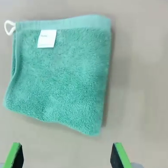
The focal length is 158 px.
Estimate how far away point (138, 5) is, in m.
0.191
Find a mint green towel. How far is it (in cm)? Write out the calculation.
Location: (59, 74)
Edges: (51, 122), (65, 19)
Apparent span = √((65 − 51)² + (122 − 19)²) = 104 px
True span ≈ 16.7 cm
Distance from the camera = focal length × true span ÷ apparent span = 158 × 16.7 ÷ 104 = 25.4 cm
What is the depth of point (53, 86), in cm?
25.2
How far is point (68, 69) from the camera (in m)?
0.235
